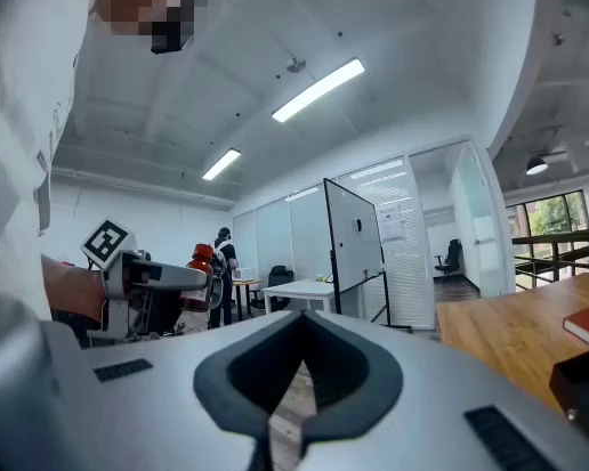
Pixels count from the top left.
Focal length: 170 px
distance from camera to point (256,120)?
around 2.681 m

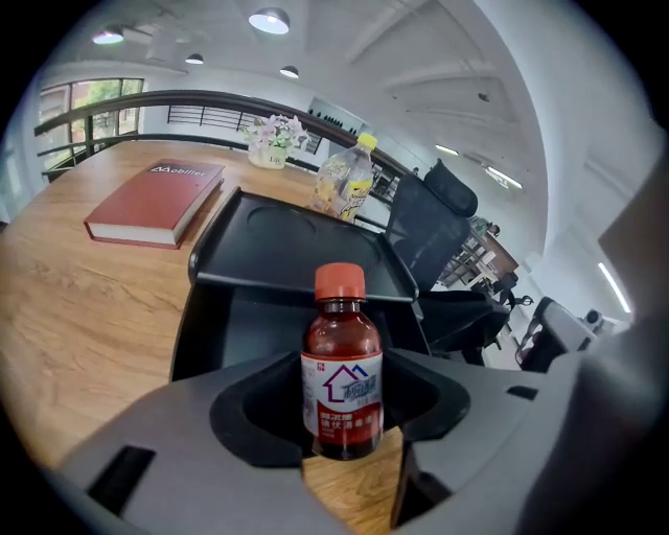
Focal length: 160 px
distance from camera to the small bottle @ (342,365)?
around 0.067 m

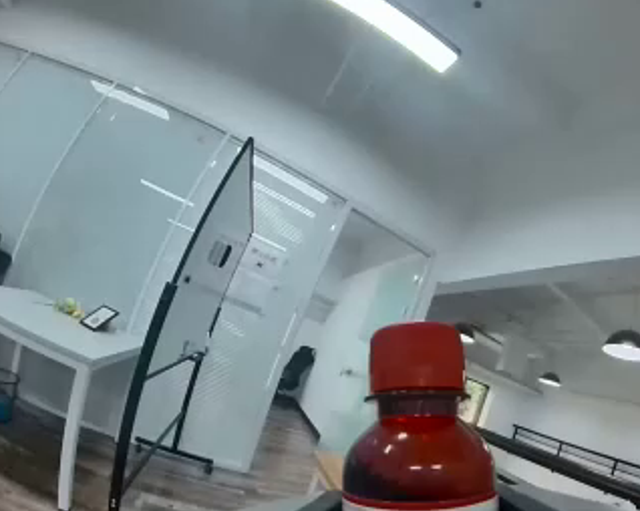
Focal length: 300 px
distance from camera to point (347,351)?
around 3.524 m

